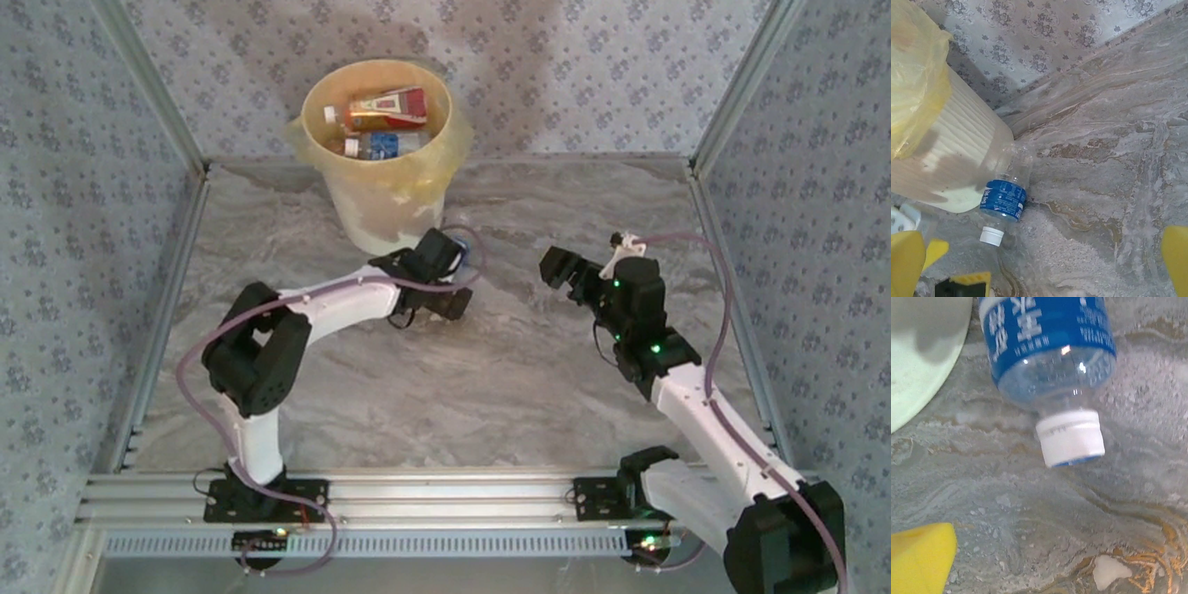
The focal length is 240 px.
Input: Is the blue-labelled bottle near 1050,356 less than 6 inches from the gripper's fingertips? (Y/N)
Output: Y
